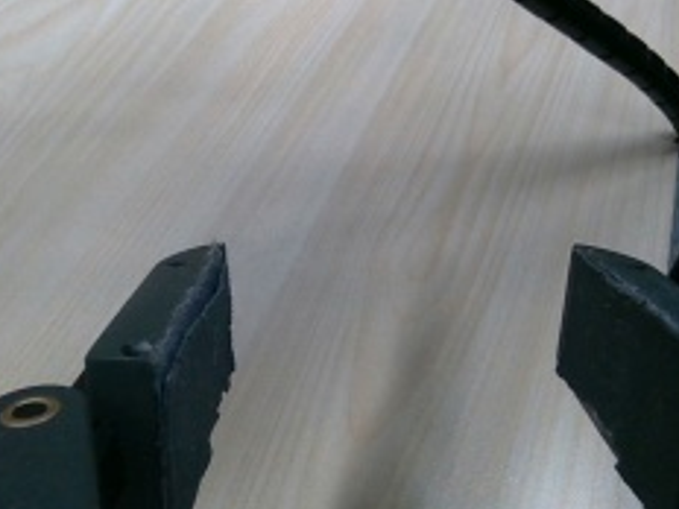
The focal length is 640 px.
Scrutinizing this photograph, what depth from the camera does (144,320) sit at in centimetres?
7.7

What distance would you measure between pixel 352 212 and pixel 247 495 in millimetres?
90

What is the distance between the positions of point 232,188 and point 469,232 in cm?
7.6

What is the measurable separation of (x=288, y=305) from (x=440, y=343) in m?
0.044

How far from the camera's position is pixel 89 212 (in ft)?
0.640

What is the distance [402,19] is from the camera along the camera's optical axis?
26.1 centimetres

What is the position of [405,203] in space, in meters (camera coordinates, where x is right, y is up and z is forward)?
(0.021, 0.016, 0.203)

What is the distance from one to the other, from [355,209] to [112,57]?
0.116 metres

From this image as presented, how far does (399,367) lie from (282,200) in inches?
2.62

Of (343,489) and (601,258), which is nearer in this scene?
(601,258)

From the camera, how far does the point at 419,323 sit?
0.582 feet

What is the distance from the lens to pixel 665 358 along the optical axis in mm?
77

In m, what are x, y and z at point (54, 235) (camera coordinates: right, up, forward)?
(-0.086, 0.006, 0.190)

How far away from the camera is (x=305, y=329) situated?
0.175 metres

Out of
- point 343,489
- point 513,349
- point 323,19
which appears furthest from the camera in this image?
point 323,19

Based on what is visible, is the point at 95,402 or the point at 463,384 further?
the point at 463,384

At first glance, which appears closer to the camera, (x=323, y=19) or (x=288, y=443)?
(x=288, y=443)

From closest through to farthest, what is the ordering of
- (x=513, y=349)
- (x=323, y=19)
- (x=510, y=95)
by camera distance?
(x=513, y=349) → (x=510, y=95) → (x=323, y=19)

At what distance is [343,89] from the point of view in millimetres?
234

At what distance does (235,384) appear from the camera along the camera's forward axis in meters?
0.164

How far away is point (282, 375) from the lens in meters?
0.166

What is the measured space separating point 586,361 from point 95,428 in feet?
0.230

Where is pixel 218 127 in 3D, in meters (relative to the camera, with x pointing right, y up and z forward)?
(-0.042, 0.044, 0.219)
